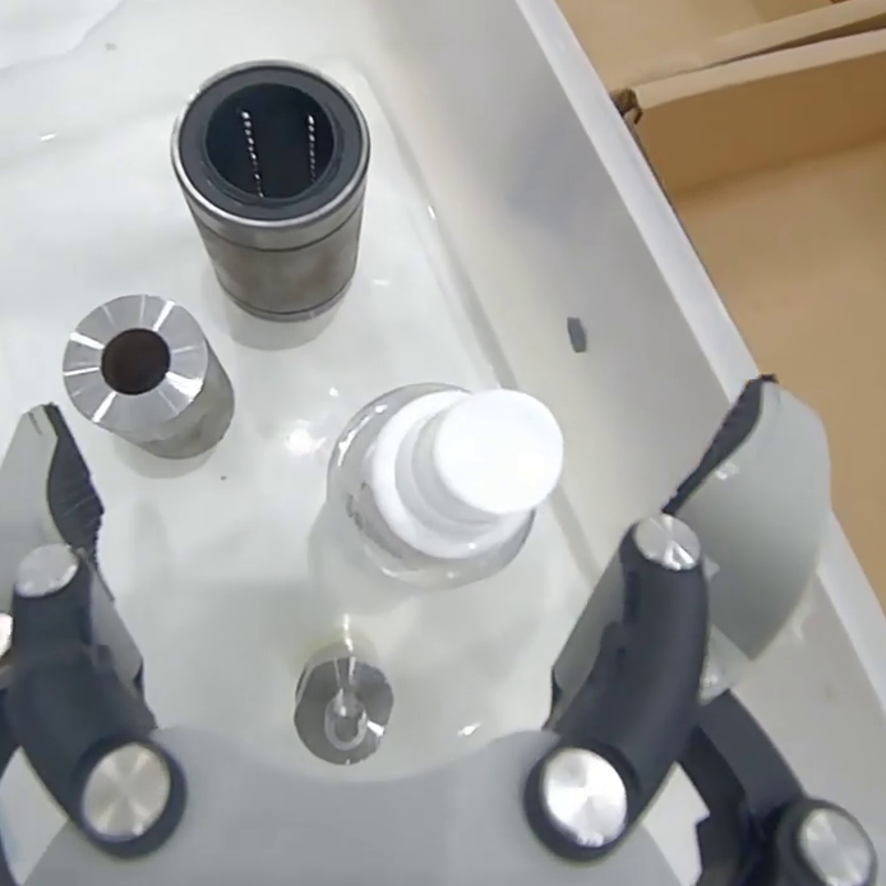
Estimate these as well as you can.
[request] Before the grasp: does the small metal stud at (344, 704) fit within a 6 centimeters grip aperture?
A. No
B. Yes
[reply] B. Yes
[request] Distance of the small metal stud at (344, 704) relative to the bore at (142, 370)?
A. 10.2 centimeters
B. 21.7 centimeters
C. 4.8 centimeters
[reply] A. 10.2 centimeters
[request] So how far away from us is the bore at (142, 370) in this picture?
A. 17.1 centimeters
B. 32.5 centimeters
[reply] A. 17.1 centimeters
